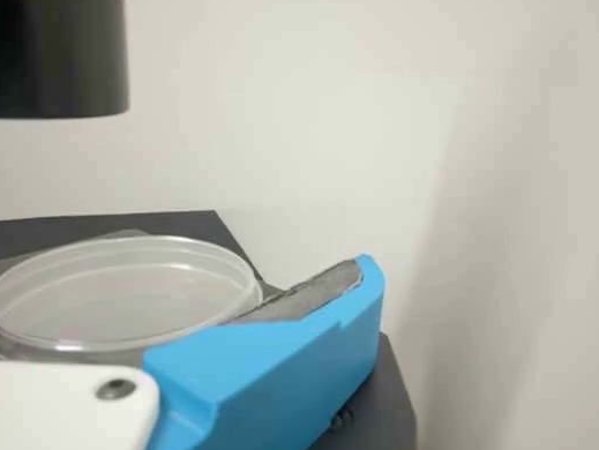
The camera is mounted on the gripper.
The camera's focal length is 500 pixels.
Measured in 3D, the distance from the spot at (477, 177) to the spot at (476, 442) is 6.2 inches.
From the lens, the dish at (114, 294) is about 6.4 inches away.
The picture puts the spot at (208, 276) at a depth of 6.7 inches.
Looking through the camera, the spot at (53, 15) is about 4.0 inches away.
